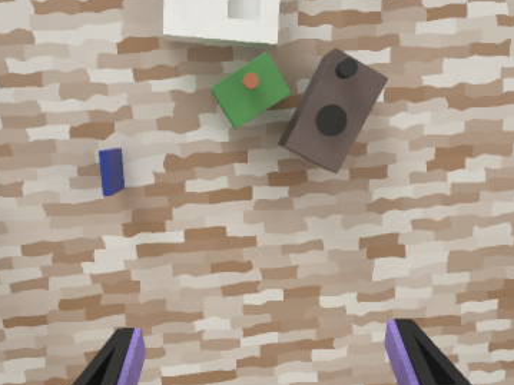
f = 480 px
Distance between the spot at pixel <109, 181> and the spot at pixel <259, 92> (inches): 7 inches
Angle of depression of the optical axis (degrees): 82°
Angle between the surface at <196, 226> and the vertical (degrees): 90°
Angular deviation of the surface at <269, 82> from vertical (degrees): 90°
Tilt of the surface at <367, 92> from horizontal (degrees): 0°
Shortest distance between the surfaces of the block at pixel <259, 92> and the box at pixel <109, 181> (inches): 4 inches
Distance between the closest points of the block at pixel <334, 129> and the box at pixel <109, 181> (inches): 7 inches
